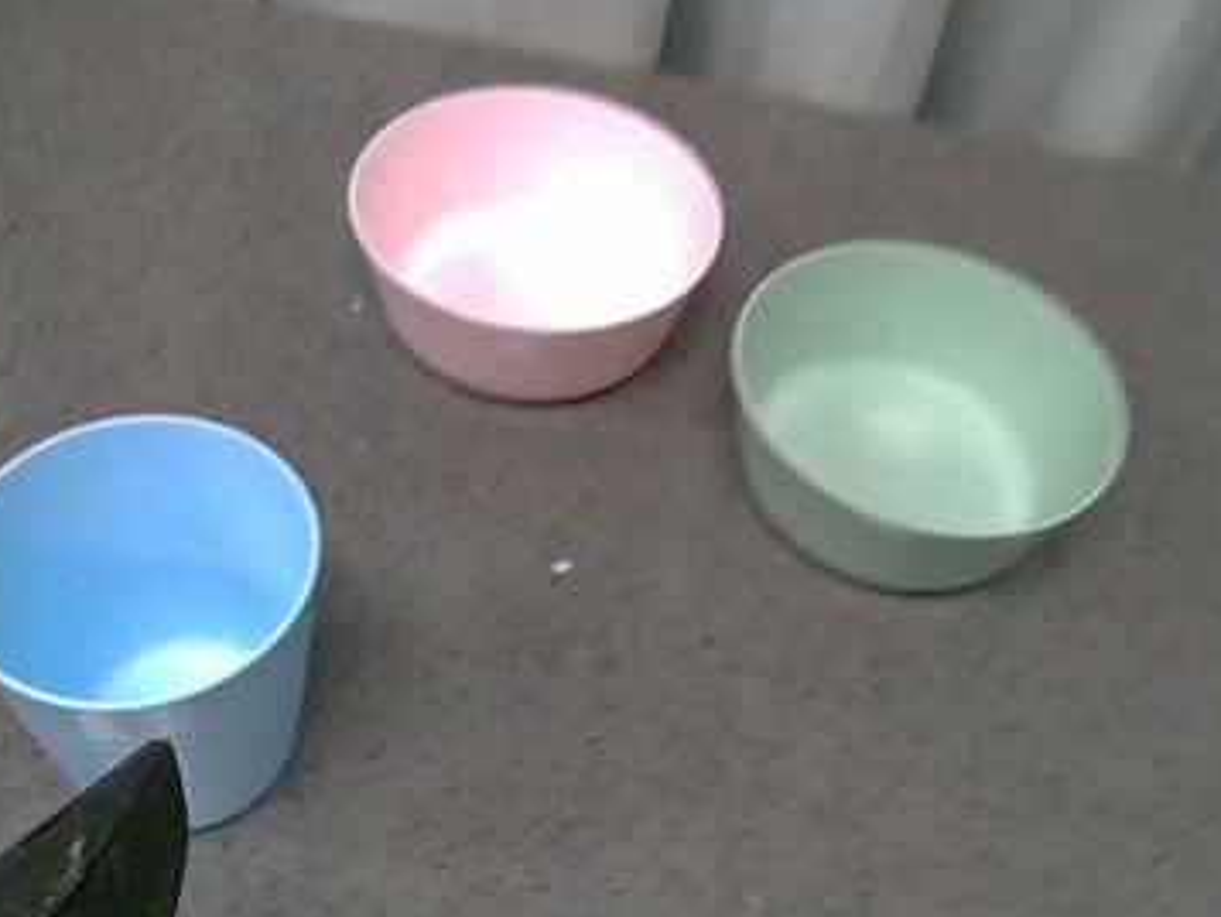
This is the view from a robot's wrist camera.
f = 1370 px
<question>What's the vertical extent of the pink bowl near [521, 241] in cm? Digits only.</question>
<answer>5</answer>
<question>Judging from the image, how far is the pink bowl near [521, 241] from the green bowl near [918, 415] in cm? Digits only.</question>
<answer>15</answer>
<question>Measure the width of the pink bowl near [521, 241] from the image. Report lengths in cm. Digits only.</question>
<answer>12</answer>
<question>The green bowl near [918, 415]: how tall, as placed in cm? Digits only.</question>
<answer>4</answer>
